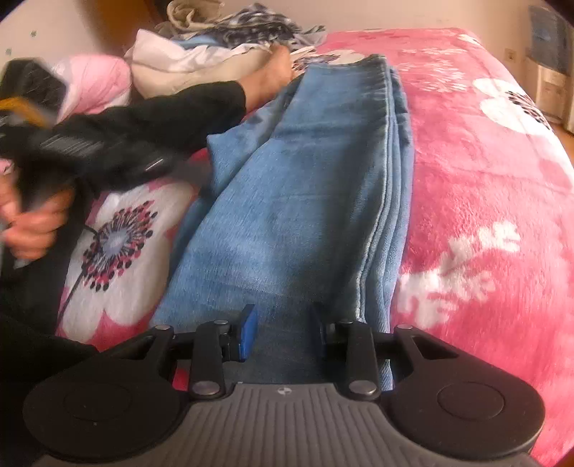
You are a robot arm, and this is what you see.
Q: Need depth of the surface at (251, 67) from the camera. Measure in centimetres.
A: It's 51.3 centimetres away.
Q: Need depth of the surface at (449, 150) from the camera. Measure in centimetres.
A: It's 20.7 centimetres away.
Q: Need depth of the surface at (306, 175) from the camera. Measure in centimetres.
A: It's 22.7 centimetres away.
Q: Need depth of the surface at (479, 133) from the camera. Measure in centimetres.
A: It's 21.0 centimetres away.
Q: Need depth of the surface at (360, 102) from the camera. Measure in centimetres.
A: It's 26.1 centimetres away.
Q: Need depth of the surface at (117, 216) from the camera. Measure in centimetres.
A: It's 32.1 centimetres away.
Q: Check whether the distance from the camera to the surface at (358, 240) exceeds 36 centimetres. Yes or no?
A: no
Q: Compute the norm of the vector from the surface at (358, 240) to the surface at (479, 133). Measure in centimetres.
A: Looks like 20.4 centimetres.
